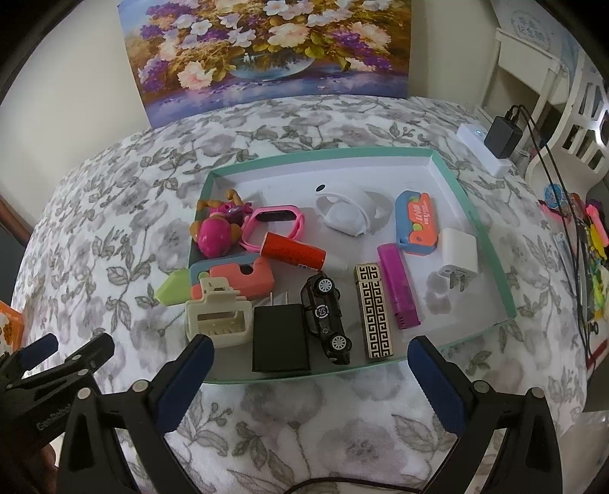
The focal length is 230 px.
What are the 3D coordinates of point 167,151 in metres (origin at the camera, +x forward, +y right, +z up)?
(0.338, -0.262, 0.216)

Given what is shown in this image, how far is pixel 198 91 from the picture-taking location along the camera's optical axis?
35.3 centimetres

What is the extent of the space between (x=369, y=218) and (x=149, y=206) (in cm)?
30.1

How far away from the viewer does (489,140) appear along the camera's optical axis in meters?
0.26

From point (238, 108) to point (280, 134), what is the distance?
0.17m

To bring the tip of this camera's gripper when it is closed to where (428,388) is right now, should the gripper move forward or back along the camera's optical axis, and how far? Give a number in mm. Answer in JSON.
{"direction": "back", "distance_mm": 48}

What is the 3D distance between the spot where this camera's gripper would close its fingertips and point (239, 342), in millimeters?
68

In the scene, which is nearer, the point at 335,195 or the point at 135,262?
the point at 335,195

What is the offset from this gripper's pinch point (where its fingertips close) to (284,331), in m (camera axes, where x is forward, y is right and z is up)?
(0.037, -0.019, -0.010)

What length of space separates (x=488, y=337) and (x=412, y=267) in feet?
0.37

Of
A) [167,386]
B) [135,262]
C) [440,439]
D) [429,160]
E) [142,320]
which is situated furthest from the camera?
[429,160]

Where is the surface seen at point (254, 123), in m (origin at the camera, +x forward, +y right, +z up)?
(0.343, -0.094, 0.251)

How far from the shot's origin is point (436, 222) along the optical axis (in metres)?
0.23

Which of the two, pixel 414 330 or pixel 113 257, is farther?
pixel 113 257

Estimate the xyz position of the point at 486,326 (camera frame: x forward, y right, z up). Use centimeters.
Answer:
(18.1, 17.9, -6.0)

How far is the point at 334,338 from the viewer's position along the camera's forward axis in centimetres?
15.7

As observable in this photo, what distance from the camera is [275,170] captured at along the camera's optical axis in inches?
10.46

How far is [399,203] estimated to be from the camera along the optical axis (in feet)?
0.74

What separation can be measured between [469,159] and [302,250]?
0.33m

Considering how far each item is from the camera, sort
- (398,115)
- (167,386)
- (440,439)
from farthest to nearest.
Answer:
(398,115) > (440,439) > (167,386)

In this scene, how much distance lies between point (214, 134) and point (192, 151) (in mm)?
52

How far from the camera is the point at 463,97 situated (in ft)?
1.32

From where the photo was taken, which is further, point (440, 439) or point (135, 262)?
point (135, 262)

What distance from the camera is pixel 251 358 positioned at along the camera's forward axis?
0.606 feet

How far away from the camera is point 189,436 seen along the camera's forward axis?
15.2 centimetres

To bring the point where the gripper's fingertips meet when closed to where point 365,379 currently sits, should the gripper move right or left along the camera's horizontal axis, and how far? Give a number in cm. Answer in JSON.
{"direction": "right", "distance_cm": 4.6}

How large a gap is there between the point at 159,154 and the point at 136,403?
444mm
